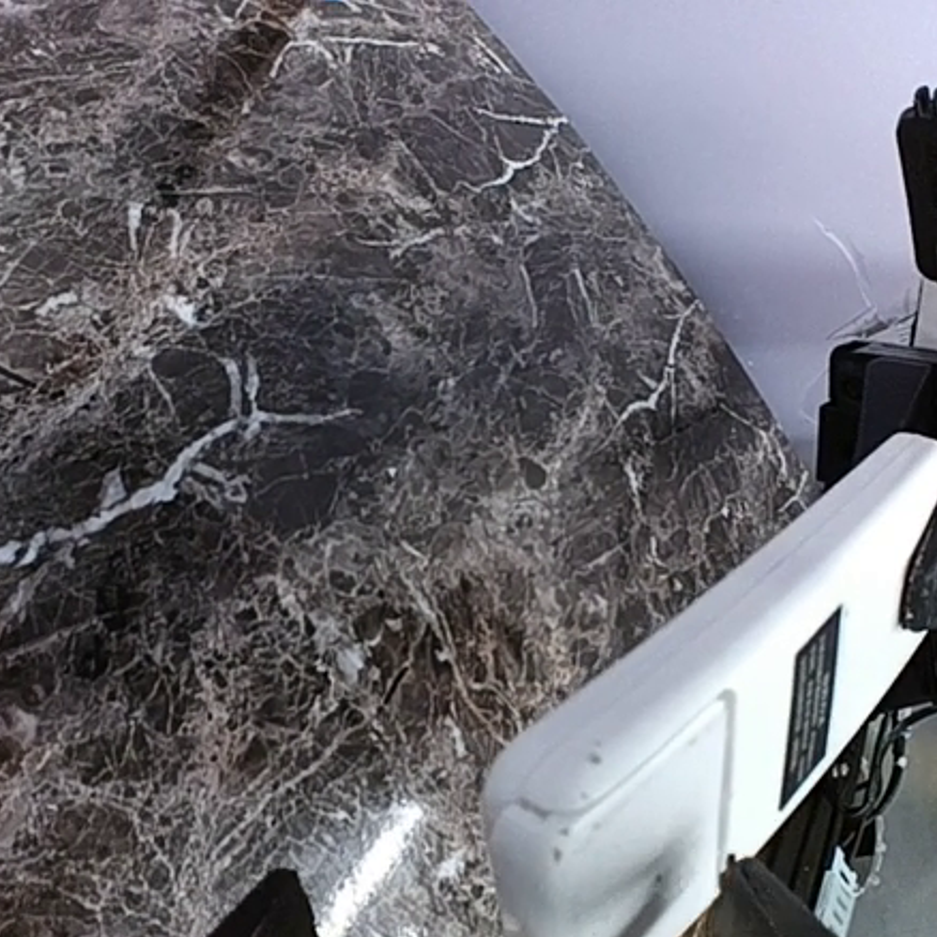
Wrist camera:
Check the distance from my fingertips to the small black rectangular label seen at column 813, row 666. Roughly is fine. 6 cm
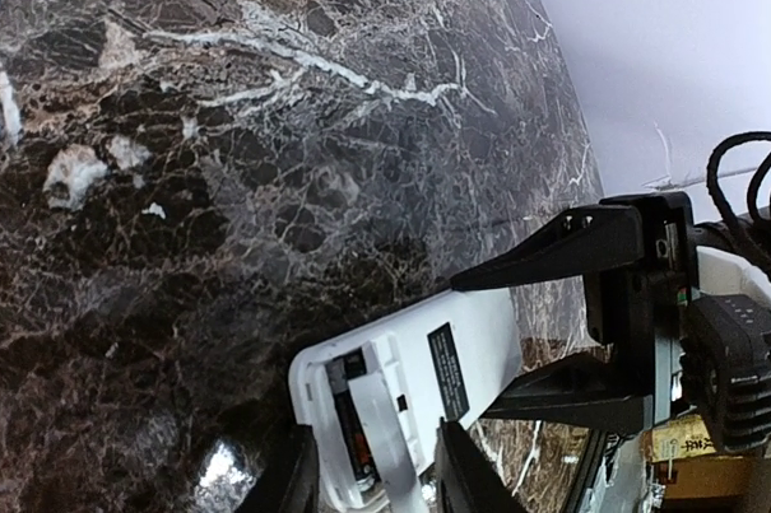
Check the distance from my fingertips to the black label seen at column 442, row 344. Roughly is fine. 6 cm
